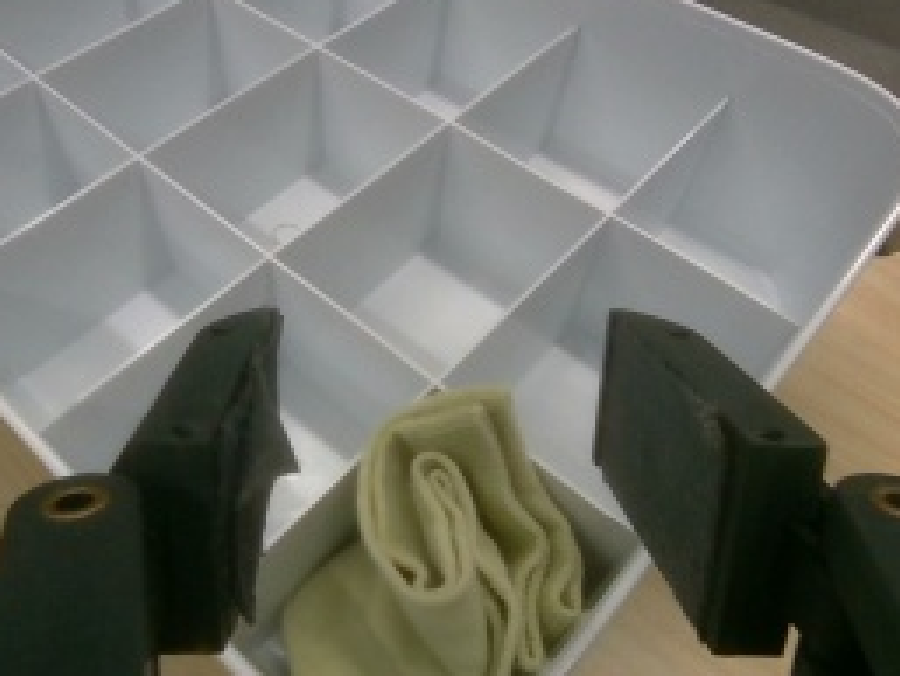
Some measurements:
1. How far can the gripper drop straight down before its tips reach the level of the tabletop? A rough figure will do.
Around 128 millimeters.
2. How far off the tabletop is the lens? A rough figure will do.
Around 223 millimeters.
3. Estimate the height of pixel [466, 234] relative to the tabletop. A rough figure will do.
Around 16 millimeters.
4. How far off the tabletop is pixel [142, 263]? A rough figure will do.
Around 16 millimeters.
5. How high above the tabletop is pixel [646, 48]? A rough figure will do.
Around 59 millimeters.
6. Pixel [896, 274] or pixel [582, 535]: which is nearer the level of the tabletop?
Pixel [896, 274].
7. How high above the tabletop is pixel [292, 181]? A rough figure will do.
Around 0 millimeters.
